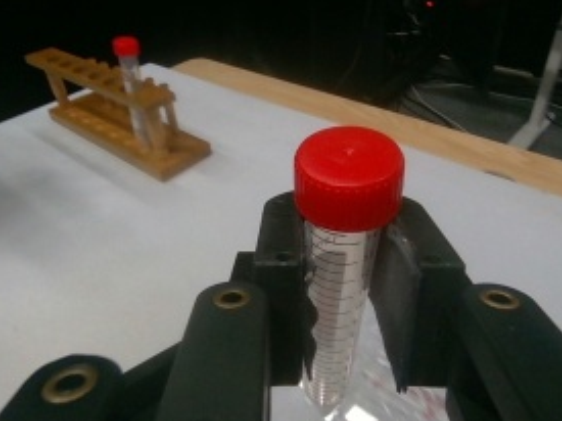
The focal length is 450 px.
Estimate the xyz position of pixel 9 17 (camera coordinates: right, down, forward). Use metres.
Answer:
(-0.656, -0.468, 1.084)

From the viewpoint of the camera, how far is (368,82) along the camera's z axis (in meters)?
1.675

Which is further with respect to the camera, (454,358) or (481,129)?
(481,129)

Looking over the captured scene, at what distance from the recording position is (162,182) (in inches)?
17.85

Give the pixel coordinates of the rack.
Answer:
(119, 115)

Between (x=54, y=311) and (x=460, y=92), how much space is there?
6.433 feet

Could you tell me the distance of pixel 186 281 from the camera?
13.66 inches

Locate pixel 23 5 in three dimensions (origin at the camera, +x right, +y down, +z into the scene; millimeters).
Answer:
(-635, -508, 1104)

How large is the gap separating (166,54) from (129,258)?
4.377 feet

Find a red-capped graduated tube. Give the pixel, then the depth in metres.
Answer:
(346,258), 0.089 metres

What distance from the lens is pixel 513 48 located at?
194.8 cm

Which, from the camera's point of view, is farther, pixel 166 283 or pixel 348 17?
pixel 348 17

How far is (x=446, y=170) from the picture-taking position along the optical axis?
43.6 centimetres

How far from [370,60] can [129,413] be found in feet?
5.630

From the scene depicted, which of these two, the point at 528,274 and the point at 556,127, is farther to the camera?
the point at 556,127

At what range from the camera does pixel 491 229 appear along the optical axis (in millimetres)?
366

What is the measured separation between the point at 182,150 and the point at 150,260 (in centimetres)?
14.9

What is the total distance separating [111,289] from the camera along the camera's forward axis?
34.7cm

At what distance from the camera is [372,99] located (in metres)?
1.736
